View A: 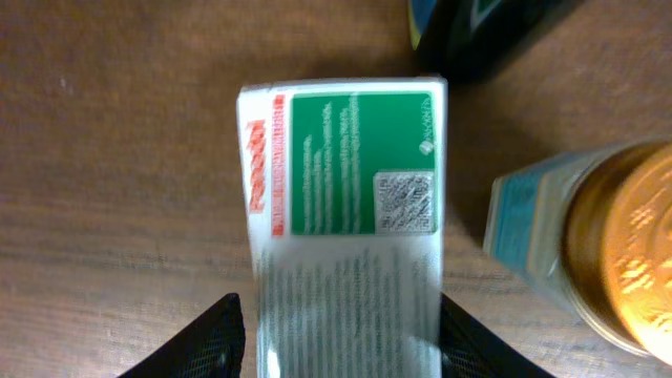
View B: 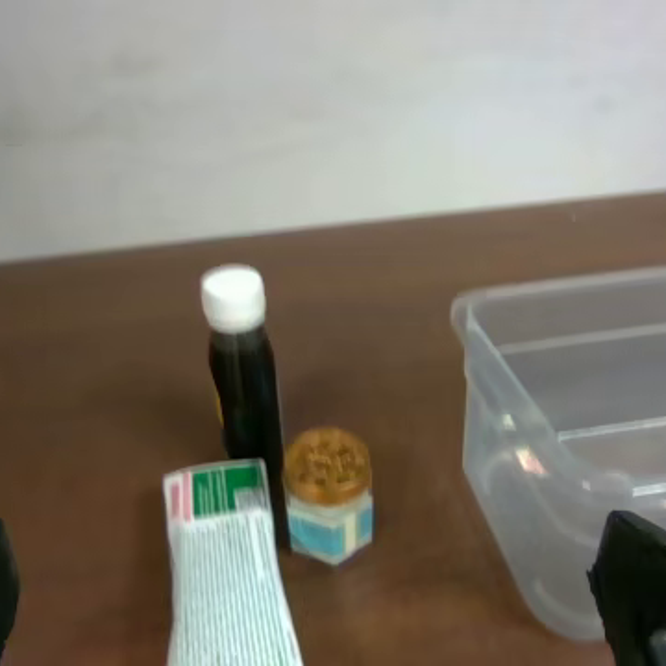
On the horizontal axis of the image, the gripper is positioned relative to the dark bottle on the right.
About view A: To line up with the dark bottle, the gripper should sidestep right.
